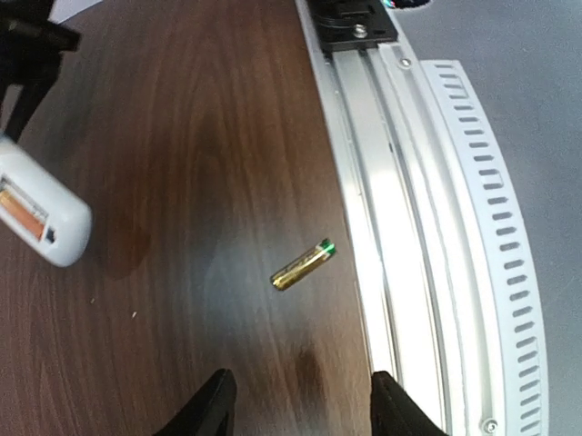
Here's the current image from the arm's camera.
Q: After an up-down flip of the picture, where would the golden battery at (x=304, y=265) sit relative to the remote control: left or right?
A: right
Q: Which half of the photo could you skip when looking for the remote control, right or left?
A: right
